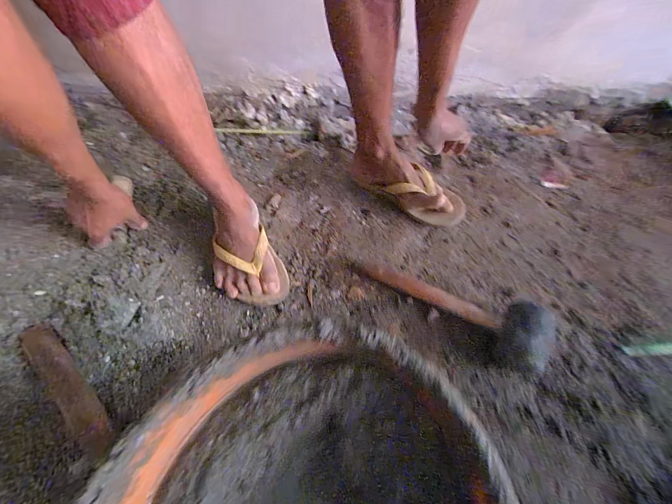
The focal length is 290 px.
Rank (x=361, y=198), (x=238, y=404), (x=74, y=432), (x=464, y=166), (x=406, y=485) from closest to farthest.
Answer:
(x=406, y=485), (x=238, y=404), (x=74, y=432), (x=361, y=198), (x=464, y=166)

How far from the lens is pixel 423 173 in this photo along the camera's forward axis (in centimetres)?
55.6

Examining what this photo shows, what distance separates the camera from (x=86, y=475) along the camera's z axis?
343mm

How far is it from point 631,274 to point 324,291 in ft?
1.267

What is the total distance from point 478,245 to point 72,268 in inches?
26.25

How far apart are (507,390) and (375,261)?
264 mm

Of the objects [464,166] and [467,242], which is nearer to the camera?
[467,242]

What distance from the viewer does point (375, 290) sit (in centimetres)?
47.7

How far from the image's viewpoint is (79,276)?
1.435 ft

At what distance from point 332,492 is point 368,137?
0.494 metres

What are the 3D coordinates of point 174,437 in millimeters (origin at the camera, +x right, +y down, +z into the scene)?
(-123, 141, 222)

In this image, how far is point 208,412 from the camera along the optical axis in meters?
0.236

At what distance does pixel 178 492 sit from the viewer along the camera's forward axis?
0.693ft

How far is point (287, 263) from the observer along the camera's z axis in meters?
0.518

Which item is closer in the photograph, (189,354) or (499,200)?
(189,354)

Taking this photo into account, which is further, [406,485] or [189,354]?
[189,354]

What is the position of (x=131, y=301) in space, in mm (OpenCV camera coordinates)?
(-304, 74, 436)

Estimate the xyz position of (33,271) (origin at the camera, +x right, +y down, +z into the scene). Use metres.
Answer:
(-0.435, 0.029, 0.419)

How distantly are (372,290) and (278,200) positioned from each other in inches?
10.83

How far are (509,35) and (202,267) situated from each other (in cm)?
78.7

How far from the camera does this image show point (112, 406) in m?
0.376

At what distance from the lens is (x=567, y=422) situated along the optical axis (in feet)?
1.193

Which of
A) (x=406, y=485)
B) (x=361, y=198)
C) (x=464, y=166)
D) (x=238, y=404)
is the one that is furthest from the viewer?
(x=464, y=166)
